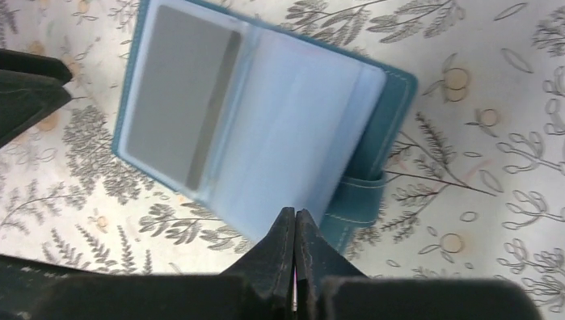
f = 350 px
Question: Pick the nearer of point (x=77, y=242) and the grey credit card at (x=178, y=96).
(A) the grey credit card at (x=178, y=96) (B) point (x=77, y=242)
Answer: A

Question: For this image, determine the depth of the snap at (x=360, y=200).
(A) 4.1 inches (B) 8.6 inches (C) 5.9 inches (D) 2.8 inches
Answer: C

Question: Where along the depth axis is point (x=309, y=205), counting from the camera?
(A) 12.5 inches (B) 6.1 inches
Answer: B

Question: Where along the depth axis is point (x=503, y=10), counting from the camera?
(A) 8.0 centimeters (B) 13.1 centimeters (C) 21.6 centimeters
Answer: B

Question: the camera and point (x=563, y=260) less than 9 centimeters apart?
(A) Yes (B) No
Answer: B

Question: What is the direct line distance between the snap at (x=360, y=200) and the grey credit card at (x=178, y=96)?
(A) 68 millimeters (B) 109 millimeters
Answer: B

